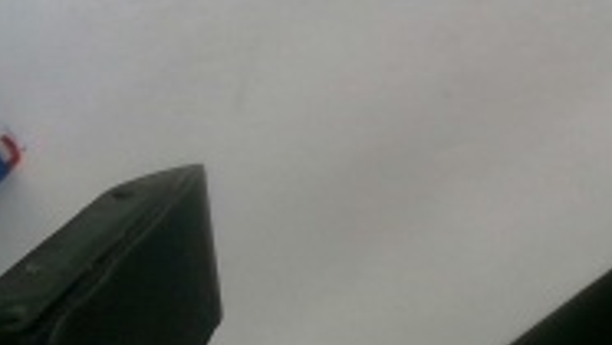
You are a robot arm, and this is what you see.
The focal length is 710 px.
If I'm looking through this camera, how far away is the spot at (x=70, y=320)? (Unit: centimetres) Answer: 7.0 cm
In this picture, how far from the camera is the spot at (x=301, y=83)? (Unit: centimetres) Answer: 22.8 cm
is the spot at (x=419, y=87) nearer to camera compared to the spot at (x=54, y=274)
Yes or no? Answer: no
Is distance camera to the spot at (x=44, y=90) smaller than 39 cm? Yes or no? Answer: yes
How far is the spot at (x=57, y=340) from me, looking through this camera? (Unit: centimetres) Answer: 6.8 cm
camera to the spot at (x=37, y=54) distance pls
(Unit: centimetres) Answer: 24.2 cm
